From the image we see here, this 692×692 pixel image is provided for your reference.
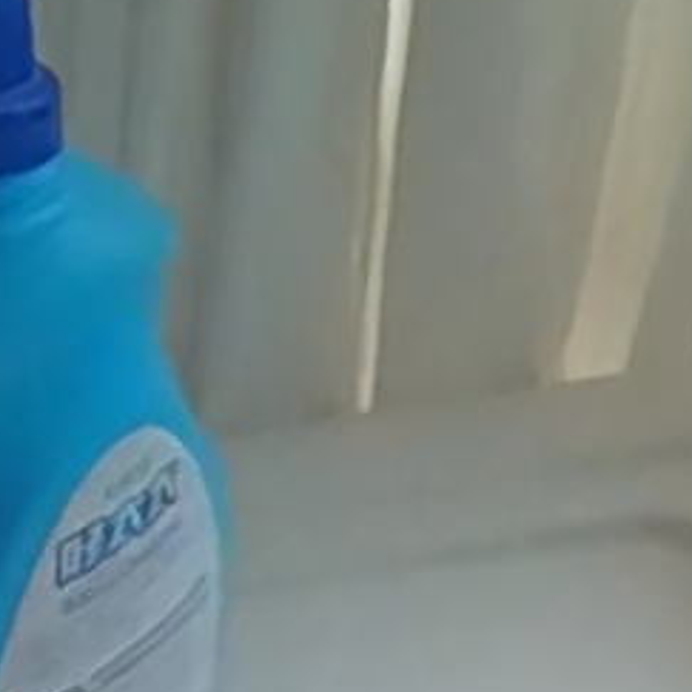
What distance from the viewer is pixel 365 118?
0.657 m

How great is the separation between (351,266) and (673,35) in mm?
146

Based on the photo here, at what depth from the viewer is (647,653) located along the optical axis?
0.703m

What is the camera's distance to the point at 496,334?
2.449ft

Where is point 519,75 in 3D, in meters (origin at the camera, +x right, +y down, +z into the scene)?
(0.062, -0.097, 0.654)

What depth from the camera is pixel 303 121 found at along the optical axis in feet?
2.093

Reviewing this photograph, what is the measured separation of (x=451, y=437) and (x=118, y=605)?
27.5cm

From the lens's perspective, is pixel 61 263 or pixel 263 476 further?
pixel 263 476

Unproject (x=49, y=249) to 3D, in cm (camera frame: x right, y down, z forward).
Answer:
(-7.0, -2.3, 42.3)

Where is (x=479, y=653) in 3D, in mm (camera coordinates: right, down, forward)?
(52, 120, 699)

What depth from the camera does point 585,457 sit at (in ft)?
2.415

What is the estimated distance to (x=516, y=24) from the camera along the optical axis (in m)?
0.640

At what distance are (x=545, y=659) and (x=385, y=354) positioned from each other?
0.447 ft

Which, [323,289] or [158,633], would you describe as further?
[323,289]

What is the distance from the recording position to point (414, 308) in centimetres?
71.9

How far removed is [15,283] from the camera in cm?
42.1

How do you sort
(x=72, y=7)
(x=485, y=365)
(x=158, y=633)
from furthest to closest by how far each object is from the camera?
1. (x=485, y=365)
2. (x=72, y=7)
3. (x=158, y=633)

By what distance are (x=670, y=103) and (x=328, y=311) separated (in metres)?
0.153

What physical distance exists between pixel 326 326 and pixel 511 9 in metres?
0.147

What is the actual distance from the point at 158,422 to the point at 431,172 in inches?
9.17

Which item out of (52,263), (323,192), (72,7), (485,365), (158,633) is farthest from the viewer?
(485,365)

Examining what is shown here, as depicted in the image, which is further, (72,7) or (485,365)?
(485,365)

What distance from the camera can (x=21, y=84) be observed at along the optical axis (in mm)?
407
